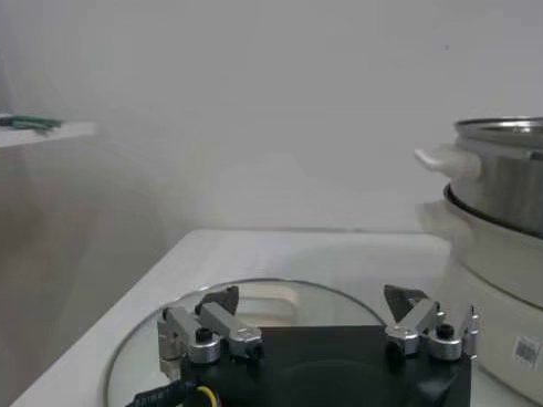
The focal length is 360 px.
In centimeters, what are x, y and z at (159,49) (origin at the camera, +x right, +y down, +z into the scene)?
(-19.1, -26.4, 63.5)

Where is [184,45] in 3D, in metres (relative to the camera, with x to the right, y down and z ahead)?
(-0.148, -0.267, 0.628)

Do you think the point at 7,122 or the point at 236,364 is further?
the point at 7,122

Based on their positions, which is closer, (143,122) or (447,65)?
(447,65)

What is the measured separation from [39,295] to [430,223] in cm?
84.4

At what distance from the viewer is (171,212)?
2.379 feet

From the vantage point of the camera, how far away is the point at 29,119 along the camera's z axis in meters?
0.524

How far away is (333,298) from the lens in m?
0.456

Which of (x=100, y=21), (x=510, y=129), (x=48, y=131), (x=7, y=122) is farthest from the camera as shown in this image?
(x=100, y=21)

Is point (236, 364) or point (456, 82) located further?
point (456, 82)

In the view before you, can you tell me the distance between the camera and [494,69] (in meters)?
0.569

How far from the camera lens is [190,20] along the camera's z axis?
61.4 centimetres

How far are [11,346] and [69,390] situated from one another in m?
0.716

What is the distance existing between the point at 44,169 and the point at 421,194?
28.40 inches

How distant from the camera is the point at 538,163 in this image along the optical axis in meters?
0.242

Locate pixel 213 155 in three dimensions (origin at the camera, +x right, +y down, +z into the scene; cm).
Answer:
(-10.5, -8.8, 67.8)

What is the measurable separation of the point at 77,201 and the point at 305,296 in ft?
1.728

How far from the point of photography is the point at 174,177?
2.305ft

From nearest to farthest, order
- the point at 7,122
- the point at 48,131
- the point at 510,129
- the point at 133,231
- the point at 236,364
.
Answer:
the point at 236,364
the point at 510,129
the point at 48,131
the point at 7,122
the point at 133,231

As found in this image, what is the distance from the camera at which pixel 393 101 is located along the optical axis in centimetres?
60.7

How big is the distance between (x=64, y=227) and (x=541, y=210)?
31.72 inches

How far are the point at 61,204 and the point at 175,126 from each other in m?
0.293

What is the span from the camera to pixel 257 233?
2.260 feet
